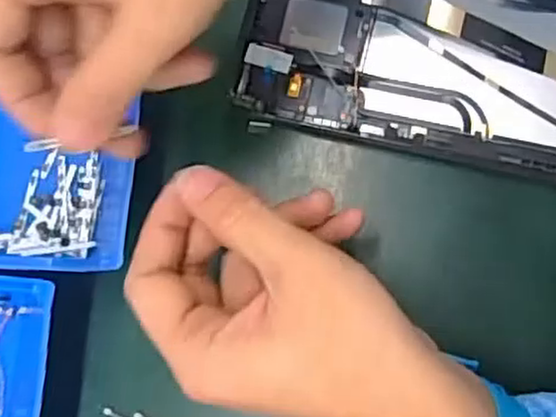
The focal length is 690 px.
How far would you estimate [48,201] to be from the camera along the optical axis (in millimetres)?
375

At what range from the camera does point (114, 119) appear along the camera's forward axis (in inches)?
10.39

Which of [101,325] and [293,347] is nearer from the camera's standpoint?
[293,347]

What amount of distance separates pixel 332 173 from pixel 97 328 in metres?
0.140

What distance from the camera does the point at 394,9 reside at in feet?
1.143

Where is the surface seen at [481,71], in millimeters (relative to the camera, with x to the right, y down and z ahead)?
(104, -70, 338)

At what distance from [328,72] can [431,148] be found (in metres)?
0.064

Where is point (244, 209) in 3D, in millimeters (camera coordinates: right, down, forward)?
(-11, 0, 262)

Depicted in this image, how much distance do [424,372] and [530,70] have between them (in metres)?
0.172

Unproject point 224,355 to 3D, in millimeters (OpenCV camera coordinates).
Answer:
(-17, 51, 257)

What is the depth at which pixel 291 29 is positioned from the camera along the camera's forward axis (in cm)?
35.6

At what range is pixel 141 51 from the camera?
24.5cm

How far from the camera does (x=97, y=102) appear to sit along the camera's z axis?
0.254m

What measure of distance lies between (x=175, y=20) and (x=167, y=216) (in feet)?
0.264

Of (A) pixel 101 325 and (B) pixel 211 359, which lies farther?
(A) pixel 101 325

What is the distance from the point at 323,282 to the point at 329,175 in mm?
117

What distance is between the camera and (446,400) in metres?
0.249

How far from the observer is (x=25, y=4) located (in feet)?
0.812

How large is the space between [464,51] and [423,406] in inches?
7.09

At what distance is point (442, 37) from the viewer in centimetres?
34.0
